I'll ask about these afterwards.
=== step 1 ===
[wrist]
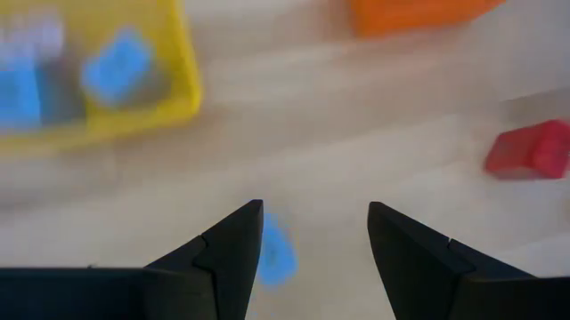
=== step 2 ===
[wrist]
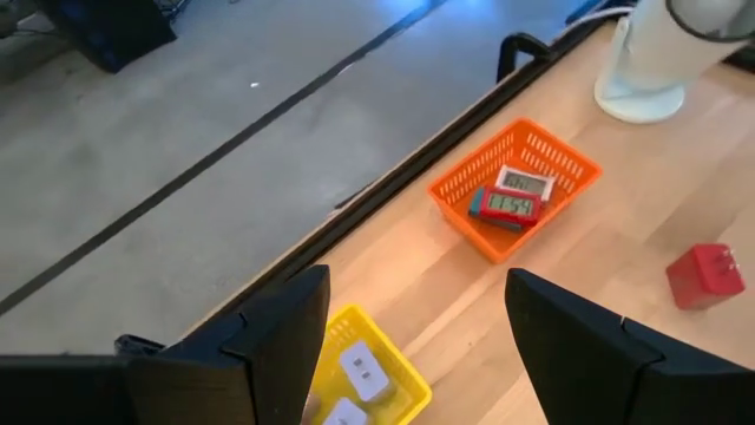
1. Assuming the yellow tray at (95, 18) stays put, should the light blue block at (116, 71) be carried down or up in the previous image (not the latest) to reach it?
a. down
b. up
b. up
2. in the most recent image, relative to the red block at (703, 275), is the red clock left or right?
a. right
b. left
b. left
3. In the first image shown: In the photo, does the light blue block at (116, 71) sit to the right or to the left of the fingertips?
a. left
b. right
a. left
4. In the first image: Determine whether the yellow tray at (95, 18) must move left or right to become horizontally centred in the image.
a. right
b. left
a. right
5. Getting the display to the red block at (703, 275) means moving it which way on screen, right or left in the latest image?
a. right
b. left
a. right
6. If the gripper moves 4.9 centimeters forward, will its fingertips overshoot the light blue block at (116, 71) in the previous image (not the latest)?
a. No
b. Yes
a. No
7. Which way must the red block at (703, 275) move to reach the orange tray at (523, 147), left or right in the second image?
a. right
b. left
b. left
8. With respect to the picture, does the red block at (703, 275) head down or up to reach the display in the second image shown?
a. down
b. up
b. up
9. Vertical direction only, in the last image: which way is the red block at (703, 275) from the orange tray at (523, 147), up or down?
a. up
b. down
b. down
